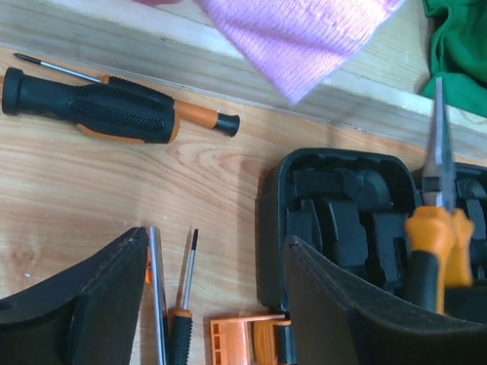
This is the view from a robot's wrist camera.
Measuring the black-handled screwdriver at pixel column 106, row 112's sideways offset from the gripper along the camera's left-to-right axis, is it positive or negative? Negative
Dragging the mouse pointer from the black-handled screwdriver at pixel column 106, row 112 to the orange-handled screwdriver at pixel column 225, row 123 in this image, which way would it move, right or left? Right
